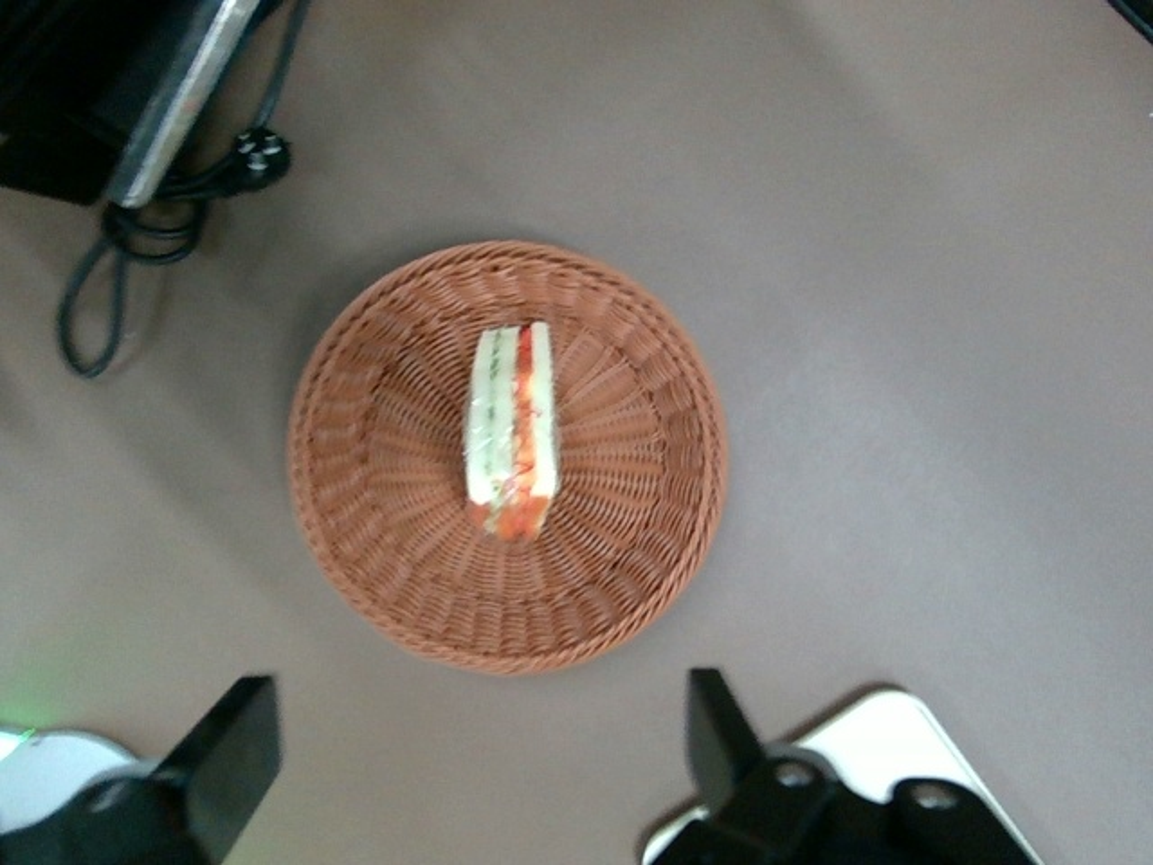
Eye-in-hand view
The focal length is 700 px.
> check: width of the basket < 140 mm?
no
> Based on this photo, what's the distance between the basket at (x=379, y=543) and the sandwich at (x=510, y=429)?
168 mm
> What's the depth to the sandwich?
414 mm
